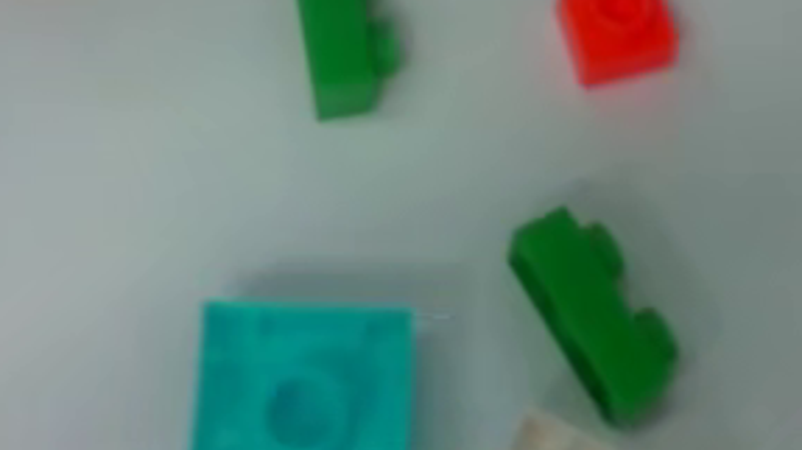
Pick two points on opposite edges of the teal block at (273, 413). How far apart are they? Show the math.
Actual size ≈ 3.2 cm
Edges: (196, 410), (411, 419)
Size in pixels = √((411 − 196)² + (419 − 410)²) = 215 px
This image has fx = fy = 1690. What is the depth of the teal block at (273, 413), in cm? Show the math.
Depth = focal length × actual size ÷ size in pixels = 1690 × 3.2 ÷ 215 = 25.2 cm
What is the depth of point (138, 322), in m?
0.263
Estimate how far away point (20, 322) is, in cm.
26.2
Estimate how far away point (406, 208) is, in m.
0.270
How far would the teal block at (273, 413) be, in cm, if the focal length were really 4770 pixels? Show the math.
Depth = focal length × actual size ÷ size in pixels = 4770 × 3.2 ÷ 215 = 71.0 cm
